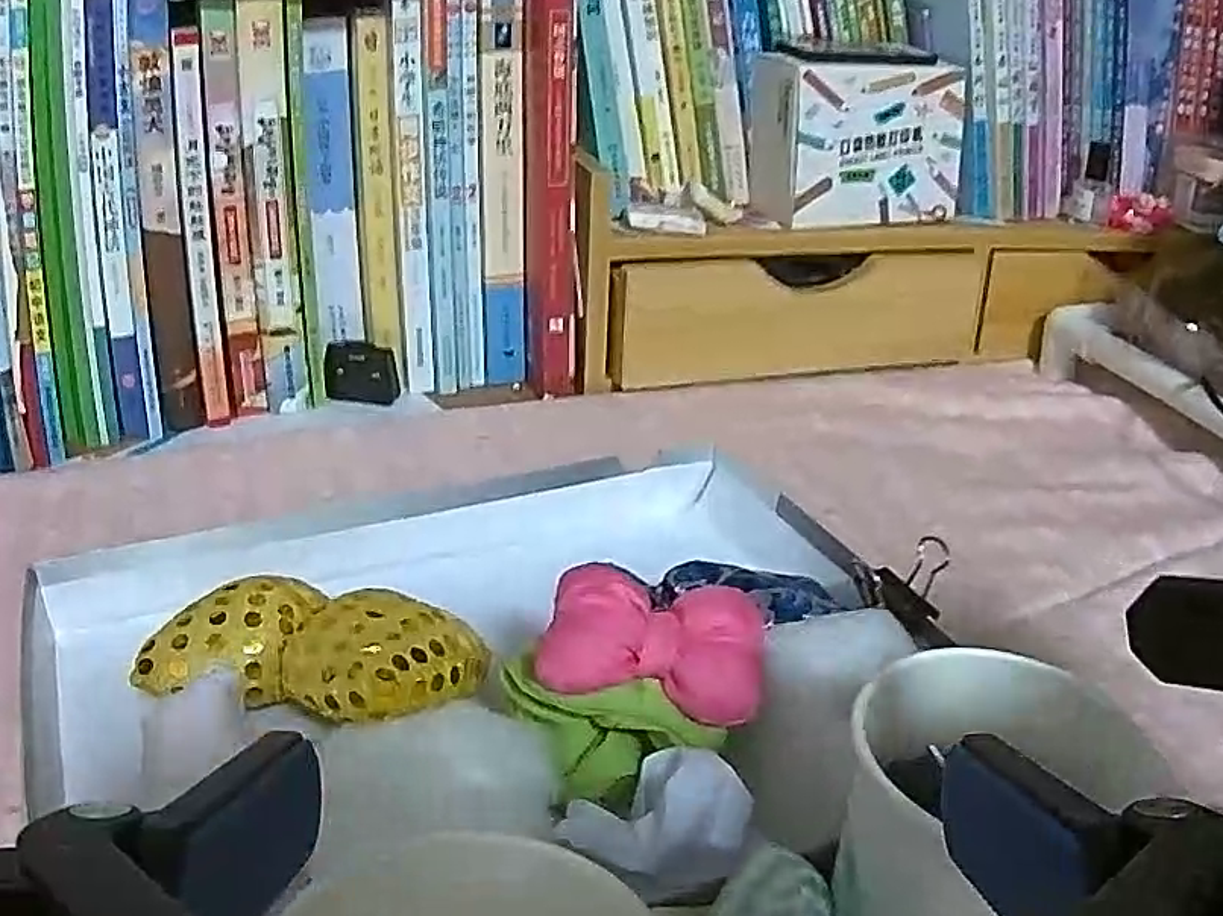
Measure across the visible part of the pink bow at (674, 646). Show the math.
Actual size ≈ 5.9 cm
Opposite edges: (551, 620), (760, 664)
Size in pixels = √((760 - 551)² + (664 - 620)²) = 214 px
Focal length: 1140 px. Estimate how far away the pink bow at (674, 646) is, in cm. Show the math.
Distance = focal length × actual size / size in pixels = 1140 × 5.9 / 214 = 31.4 cm
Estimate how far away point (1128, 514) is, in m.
0.522
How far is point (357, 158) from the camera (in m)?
0.568
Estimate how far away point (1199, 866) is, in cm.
8.3
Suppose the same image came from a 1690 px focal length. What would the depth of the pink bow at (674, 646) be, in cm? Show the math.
Distance = focal length × actual size / size in pixels = 1690 × 5.9 / 214 = 46.6 cm
